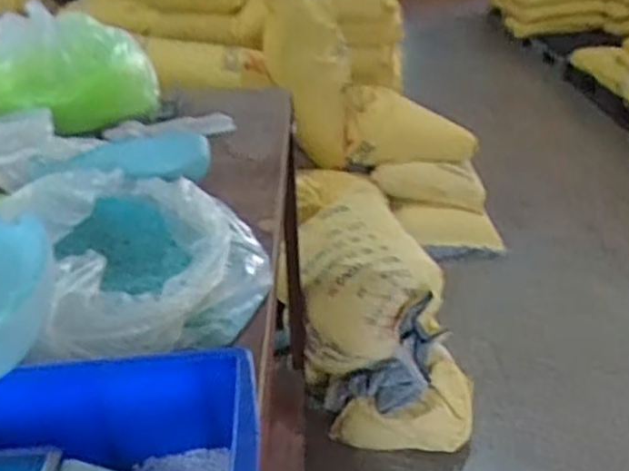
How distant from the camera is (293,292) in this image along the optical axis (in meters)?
1.699

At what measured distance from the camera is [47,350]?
637 mm

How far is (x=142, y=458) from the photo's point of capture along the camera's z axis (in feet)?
1.864

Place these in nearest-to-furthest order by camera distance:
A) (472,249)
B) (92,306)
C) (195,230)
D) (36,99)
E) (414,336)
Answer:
(92,306), (195,230), (36,99), (414,336), (472,249)

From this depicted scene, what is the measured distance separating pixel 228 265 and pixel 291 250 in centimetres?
88.9

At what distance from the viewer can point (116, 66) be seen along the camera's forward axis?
4.837 feet

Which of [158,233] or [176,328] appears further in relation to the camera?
[158,233]

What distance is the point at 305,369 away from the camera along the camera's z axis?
187.4cm

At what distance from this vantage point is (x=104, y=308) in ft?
2.202

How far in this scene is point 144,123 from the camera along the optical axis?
4.474 feet

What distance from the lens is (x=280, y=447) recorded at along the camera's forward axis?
5.125ft

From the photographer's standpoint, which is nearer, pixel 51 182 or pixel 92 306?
pixel 92 306

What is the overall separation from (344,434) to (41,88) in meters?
1.085

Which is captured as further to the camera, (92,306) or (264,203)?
(264,203)

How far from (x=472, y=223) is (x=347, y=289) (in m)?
1.188

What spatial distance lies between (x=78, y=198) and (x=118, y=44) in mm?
694

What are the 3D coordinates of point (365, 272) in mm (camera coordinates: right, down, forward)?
(125, 91, 1714)

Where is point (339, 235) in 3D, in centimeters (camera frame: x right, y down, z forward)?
(6.6, 0.1, 184.9)

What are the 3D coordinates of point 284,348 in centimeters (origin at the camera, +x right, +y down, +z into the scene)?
(-8.5, 32.7, 201.9)

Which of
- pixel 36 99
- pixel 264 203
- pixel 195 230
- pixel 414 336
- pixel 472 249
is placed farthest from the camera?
pixel 472 249

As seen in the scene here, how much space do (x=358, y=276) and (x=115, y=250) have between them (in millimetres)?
914

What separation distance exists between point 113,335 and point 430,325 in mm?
1144

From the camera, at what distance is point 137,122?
136.4 cm
